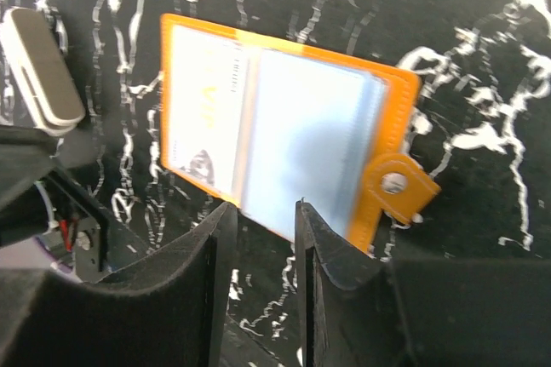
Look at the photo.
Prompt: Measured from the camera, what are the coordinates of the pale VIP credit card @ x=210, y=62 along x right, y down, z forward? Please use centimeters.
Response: (-4.1, -5.9, 20.9)

